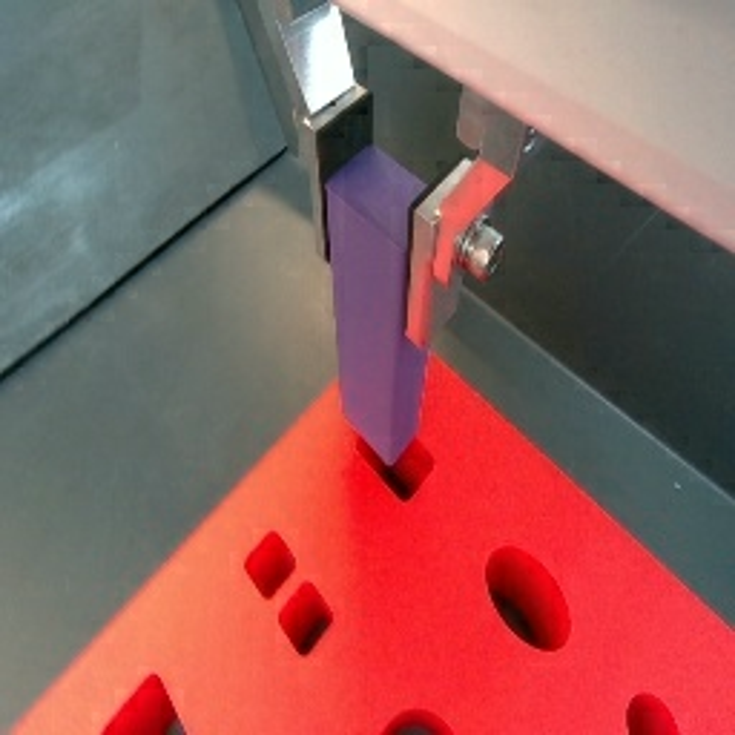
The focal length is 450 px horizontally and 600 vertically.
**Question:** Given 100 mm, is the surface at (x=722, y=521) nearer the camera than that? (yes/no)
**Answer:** No

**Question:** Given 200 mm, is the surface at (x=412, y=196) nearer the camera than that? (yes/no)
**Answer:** Yes

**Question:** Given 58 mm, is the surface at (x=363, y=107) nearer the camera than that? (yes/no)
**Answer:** No

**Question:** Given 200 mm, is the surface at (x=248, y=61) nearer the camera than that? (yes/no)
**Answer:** No

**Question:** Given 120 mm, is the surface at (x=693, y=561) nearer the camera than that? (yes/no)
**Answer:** No

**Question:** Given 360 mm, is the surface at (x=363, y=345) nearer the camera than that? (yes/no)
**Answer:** Yes

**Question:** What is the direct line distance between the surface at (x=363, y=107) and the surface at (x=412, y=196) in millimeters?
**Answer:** 25 mm

